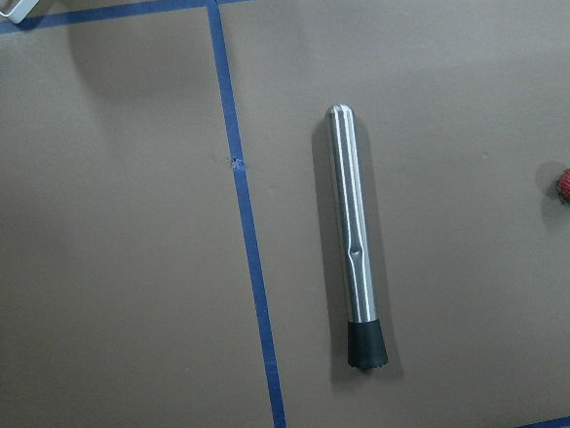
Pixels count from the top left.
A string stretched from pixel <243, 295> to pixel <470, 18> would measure 30.0 cm.
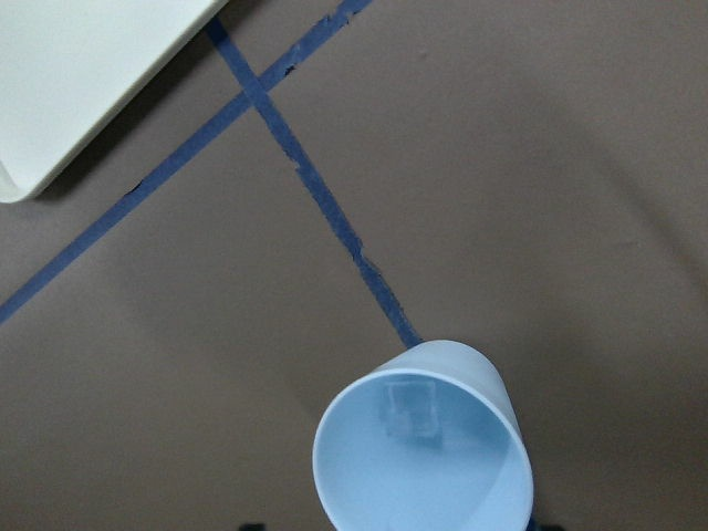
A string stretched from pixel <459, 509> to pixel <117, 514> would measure 24.0 cm.
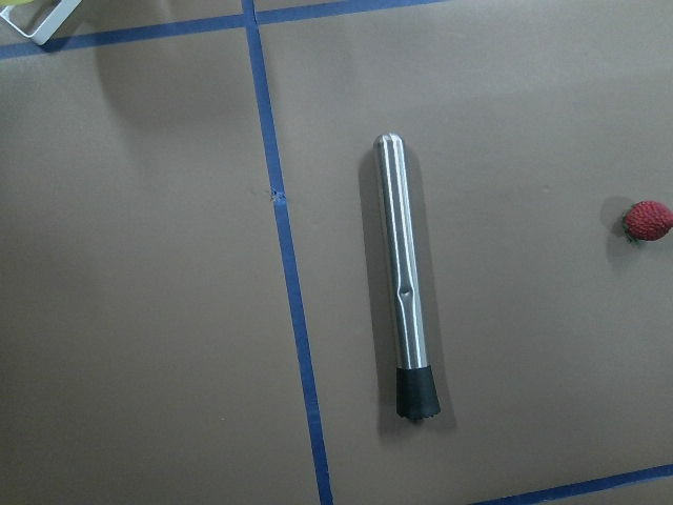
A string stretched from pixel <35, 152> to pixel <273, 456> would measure 28.5 cm.
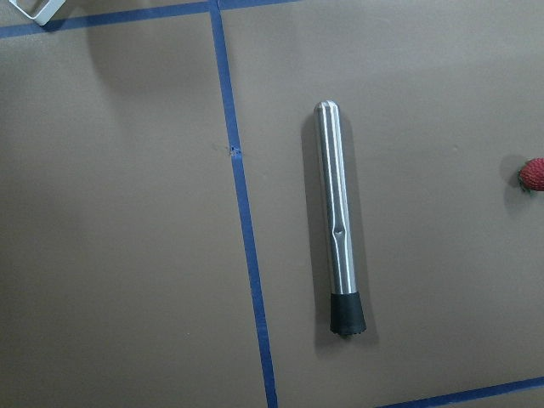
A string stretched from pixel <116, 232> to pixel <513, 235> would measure 37.3 cm.
